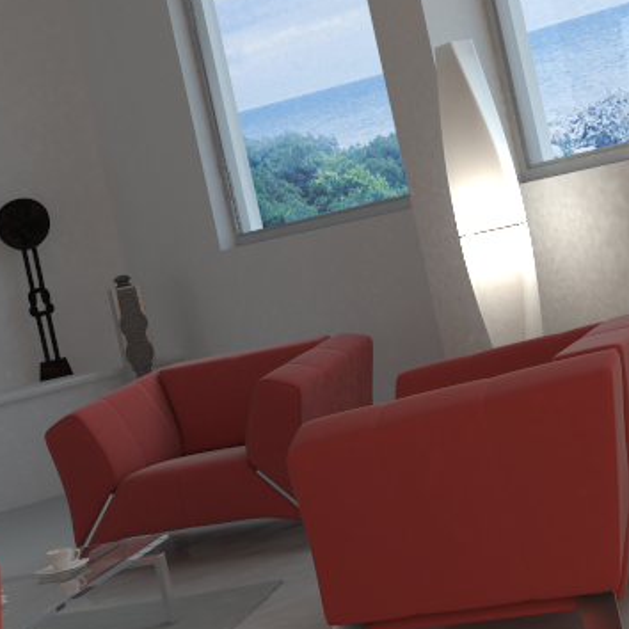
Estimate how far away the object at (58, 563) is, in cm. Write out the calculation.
Edge pixels: (38, 569), (88, 563)
Actual span ≈ 16.1 cm
Span in pixels = sqrt((88 - 38)^2 + (569 - 563)^2) = 50 px
Focal length ≈ 1580 px
Distance from the camera = focal length * actual span / span in pixels = 1580 * 16.1 / 50 = 508.8 cm
